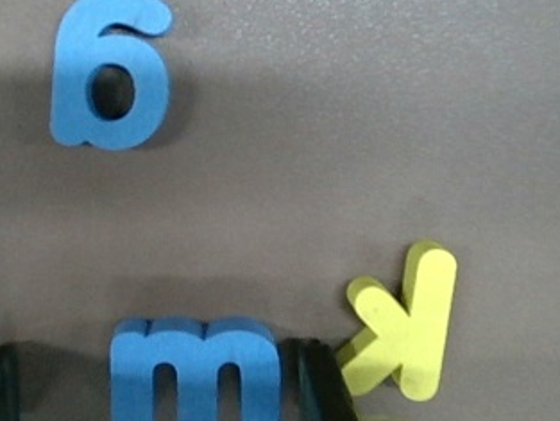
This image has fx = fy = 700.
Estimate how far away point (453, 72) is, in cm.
14.8
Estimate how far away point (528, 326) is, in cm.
15.4
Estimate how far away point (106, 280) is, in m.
0.151
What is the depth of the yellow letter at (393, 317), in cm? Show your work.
Actual size ≈ 1.9 cm
Opposite edges: (357, 312), (447, 325)
Size in the image = sqrt((447 - 357)^2 + (325 - 312)^2) = 91 px
Distance from the camera = focal length * actual size / size in the image = 700 * 1.9 / 91 = 14.6 cm
